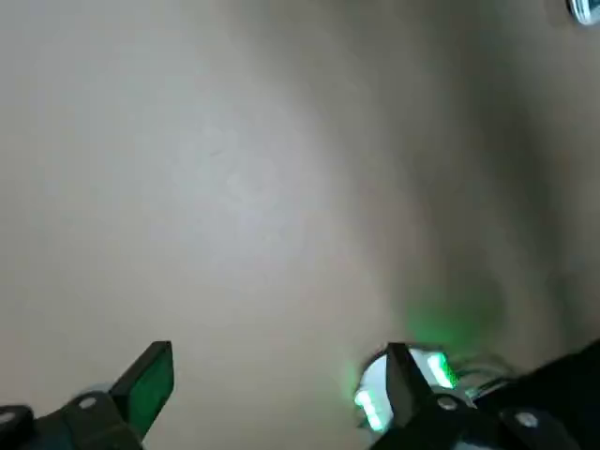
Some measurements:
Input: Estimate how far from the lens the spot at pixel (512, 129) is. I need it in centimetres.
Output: 54.4 cm
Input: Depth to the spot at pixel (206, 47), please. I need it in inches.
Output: 17.5 in
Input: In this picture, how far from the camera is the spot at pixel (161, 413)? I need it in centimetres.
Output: 69.2 cm
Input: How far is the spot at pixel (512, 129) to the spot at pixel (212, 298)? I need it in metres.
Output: 0.537 m
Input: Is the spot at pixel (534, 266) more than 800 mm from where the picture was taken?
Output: Nope
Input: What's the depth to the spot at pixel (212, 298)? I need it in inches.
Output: 23.6 in
